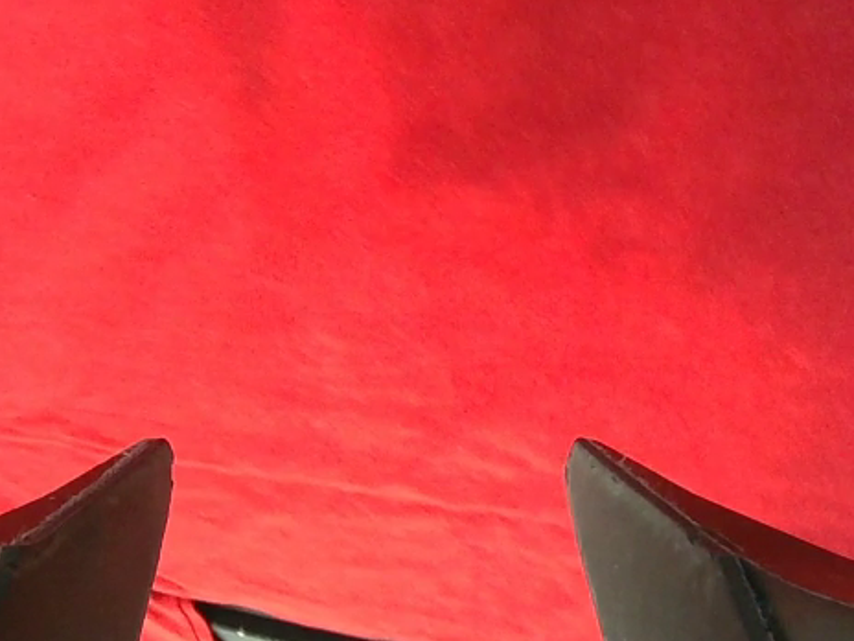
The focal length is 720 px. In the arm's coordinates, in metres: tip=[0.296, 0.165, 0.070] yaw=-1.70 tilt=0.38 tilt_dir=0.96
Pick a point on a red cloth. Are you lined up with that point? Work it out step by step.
Red cloth: pixel (370, 207)
Spot straight below the gripper: (444, 296)
Gap right in the picture ≈ -0.020 m
Gap up in the picture ≈ 0.024 m
Picture right, in the arm's axes = (cos(yaw), sin(yaw)) = (cos(-1.70), sin(-1.70)) = (-0.129, -0.992)
Picture up, in the arm's axes = (-sin(yaw), cos(yaw)) = (0.992, -0.129)
Move = gap right · picture right + gap up · picture up = -0.020 · (-0.129, -0.992) + 0.024 · (0.992, -0.129) = (0.026, 0.017) m
Goal = tip + move = (0.296, 0.165) + (0.026, 0.017) = (0.322, 0.182) m
Length of the move = √(0.026² + 0.017²) = 0.031 m
Lined up (within 0.02 m)? 0.031 ≥ 0.02, so no
